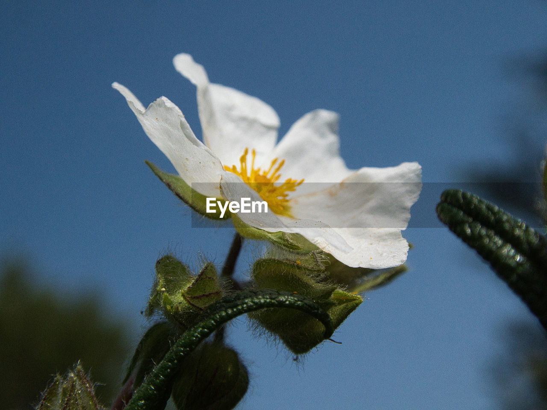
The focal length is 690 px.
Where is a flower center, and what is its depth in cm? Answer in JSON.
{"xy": [267, 183], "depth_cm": 6.5}
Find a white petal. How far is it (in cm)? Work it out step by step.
Pixel: (366, 214)
Endpoints: (304, 235), (418, 195)
Span in pixels = √((418 - 304)² + (235 - 195)²) = 121 px
Real span ≈ 1.0 cm
Distance from the camera = focal length · real span / span in pixels = 690 · 1.0 / 121 = 5.7 cm
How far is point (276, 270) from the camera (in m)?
0.046
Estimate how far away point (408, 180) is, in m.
0.057
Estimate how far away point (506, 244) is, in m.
0.040
